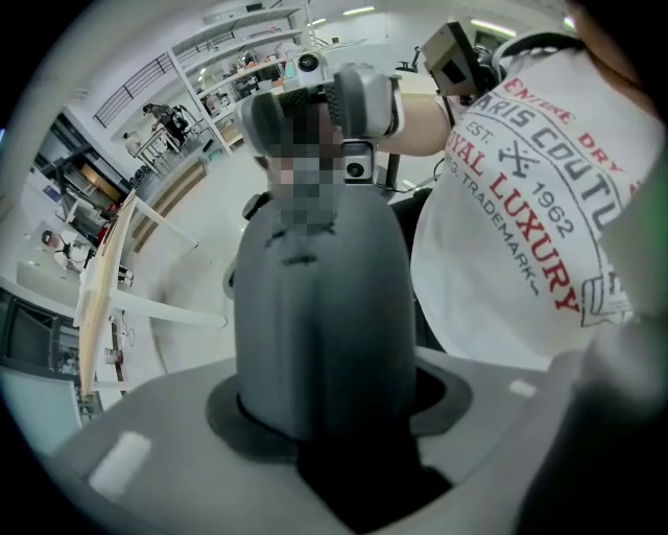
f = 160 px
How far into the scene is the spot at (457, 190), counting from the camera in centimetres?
16.6 centimetres
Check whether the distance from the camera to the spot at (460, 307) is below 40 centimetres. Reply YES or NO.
YES
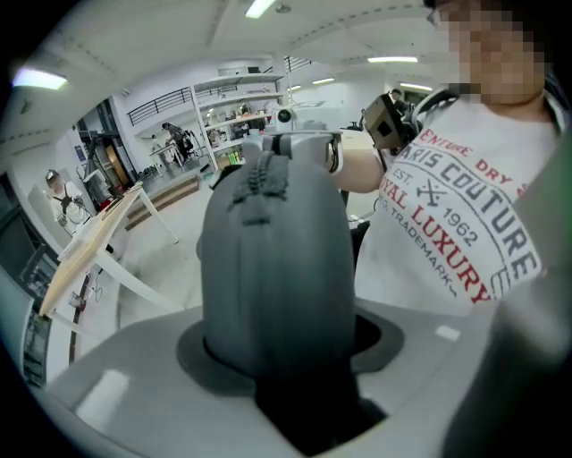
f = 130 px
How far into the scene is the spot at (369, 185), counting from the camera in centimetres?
30.2 centimetres
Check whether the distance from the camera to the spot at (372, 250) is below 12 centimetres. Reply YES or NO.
NO
